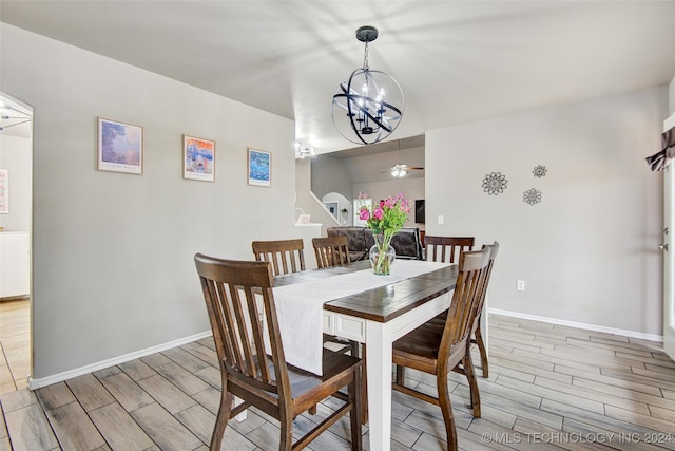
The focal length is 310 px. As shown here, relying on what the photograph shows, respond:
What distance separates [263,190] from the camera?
366 centimetres

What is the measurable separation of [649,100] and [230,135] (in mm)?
4150

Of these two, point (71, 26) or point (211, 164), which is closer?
point (71, 26)

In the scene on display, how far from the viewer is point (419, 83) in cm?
297

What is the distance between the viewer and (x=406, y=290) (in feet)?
5.50

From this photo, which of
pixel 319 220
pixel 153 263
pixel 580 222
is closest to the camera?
pixel 153 263

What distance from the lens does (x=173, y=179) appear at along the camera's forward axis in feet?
9.37

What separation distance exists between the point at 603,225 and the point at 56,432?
4642mm

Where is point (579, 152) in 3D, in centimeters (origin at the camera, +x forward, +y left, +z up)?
(333, -257, 77)

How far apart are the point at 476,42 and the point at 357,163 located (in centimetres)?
774

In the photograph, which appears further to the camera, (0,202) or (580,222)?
(0,202)

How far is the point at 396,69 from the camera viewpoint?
267 centimetres

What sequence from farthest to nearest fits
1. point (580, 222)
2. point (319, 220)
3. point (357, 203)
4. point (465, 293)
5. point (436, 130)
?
point (357, 203)
point (319, 220)
point (436, 130)
point (580, 222)
point (465, 293)

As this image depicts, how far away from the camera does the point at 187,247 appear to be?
2.96 metres

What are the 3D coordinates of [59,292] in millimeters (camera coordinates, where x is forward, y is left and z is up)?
(2244, 1991, -476)

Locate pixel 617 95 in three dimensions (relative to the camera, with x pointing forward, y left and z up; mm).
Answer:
(3135, -2802, 1298)

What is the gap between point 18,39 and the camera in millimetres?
2080

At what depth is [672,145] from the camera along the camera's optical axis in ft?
7.86

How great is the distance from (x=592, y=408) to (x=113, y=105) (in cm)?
397

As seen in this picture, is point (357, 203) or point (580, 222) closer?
point (580, 222)

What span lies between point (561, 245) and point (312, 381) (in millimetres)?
3383

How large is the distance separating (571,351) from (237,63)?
12.4 feet

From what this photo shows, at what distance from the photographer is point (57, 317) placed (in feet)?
7.34
